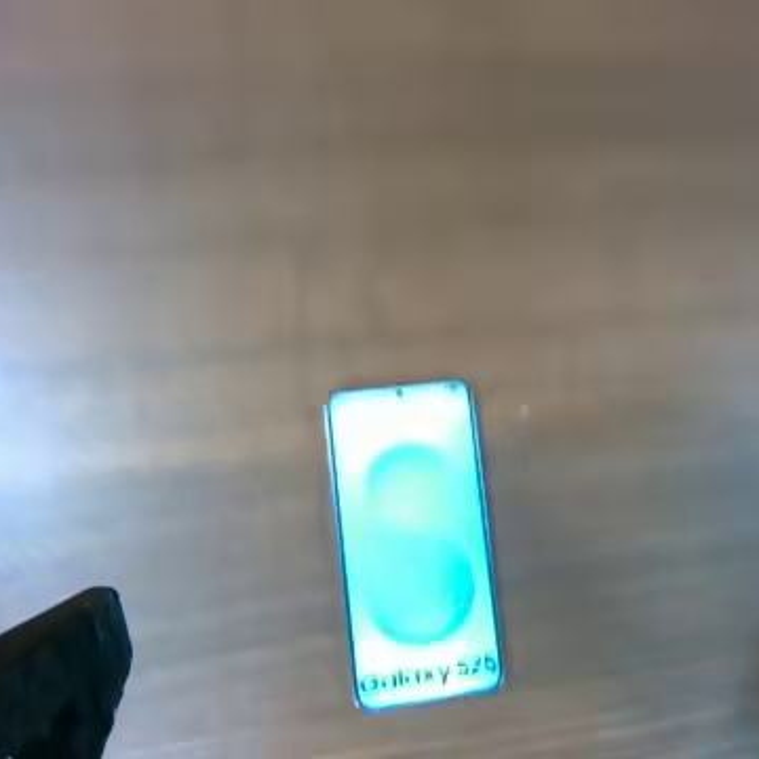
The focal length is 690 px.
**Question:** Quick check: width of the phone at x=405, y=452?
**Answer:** 72 mm

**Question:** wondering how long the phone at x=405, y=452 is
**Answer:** 152 mm

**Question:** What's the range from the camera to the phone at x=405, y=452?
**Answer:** 339 mm

